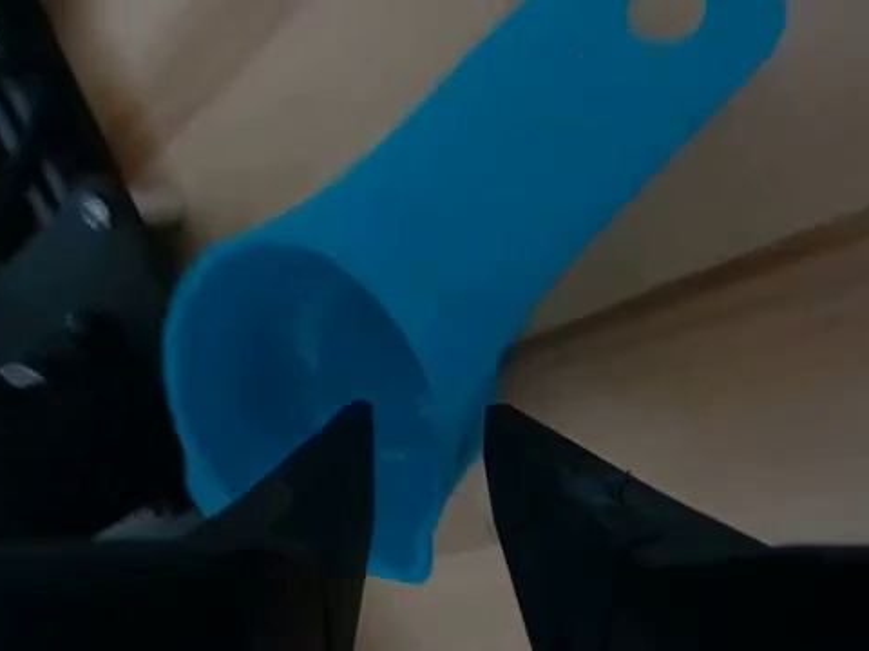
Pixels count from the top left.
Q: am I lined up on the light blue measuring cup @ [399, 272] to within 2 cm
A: no
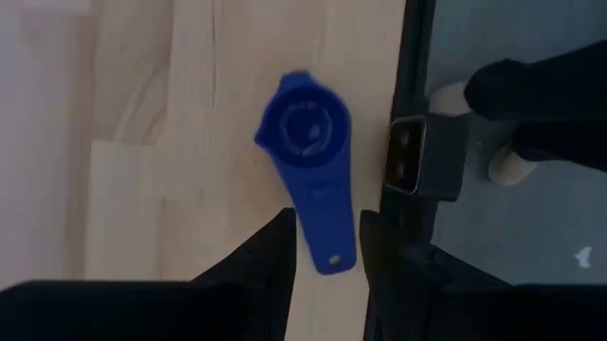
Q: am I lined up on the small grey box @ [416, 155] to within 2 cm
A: no
